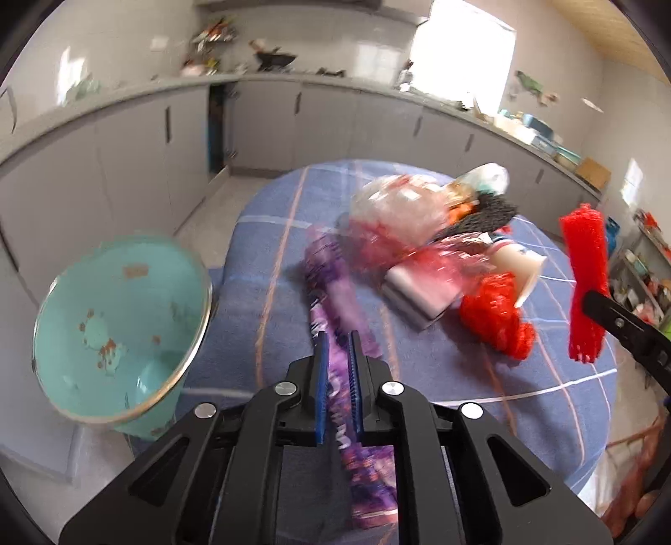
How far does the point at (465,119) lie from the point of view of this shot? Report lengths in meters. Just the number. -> 1.42
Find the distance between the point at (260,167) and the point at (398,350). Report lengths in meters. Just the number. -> 1.84
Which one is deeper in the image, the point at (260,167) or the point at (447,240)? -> point at (260,167)
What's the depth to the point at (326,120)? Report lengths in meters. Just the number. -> 1.49
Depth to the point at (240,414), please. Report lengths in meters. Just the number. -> 0.07
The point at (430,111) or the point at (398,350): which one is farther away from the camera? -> point at (430,111)
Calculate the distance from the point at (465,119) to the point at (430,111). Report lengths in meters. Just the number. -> 0.27
